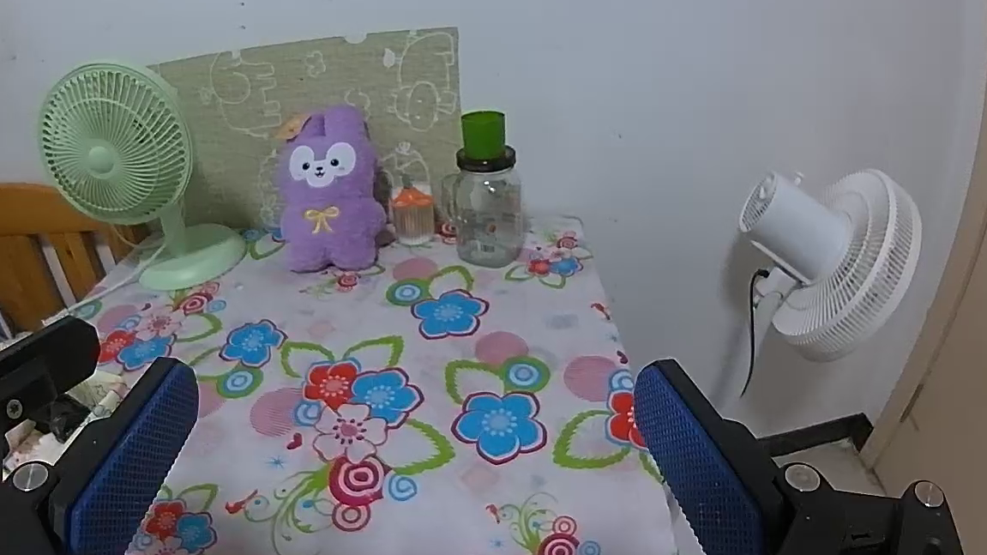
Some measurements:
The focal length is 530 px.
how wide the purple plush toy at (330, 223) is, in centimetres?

I'd estimate 12.5 centimetres.

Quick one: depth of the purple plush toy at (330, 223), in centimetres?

Looks like 66.8 centimetres.

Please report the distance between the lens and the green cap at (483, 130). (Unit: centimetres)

About 60.2 centimetres from the camera.

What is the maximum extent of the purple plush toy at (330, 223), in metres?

Looks like 0.220 metres.

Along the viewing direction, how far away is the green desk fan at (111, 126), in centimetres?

That's 54.0 centimetres.

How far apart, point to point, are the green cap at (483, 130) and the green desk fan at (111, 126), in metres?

The distance is about 0.439 metres.

